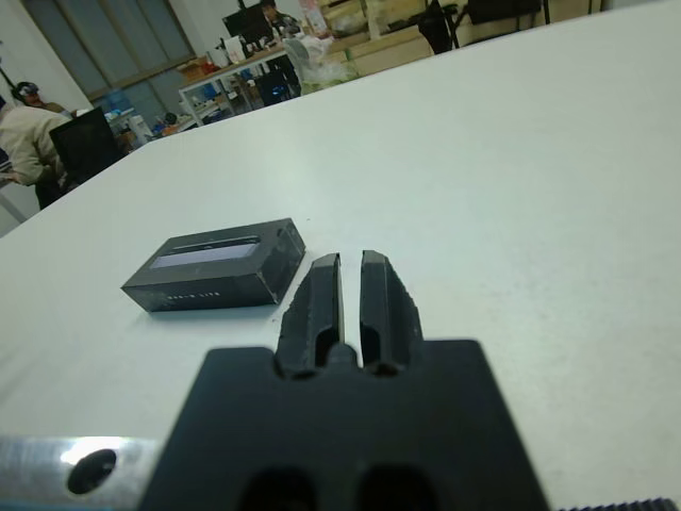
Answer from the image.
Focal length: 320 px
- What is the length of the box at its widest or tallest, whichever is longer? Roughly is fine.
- approximately 12 centimeters
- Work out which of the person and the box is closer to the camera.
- the box
